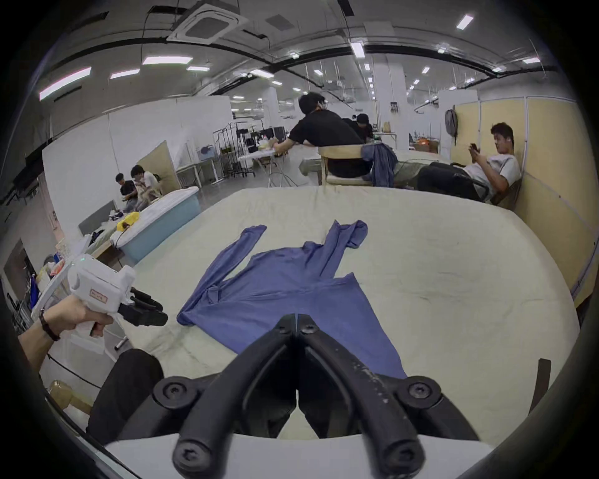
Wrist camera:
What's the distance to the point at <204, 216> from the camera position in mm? Around 955 mm.
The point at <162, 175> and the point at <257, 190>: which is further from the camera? My answer is the point at <162, 175>.
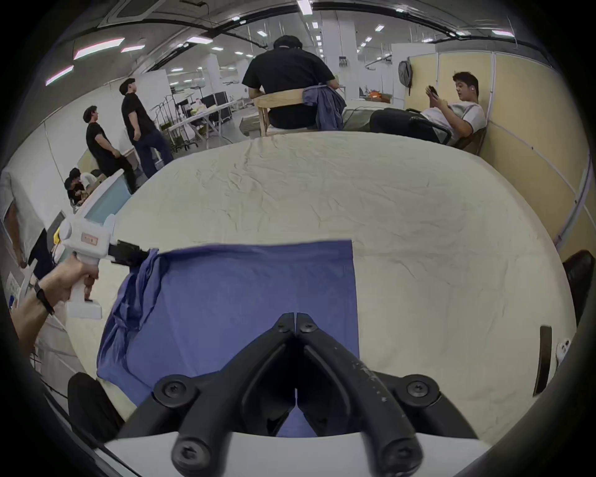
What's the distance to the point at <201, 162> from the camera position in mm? Around 714 mm.
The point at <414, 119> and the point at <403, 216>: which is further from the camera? My answer is the point at <414, 119>.
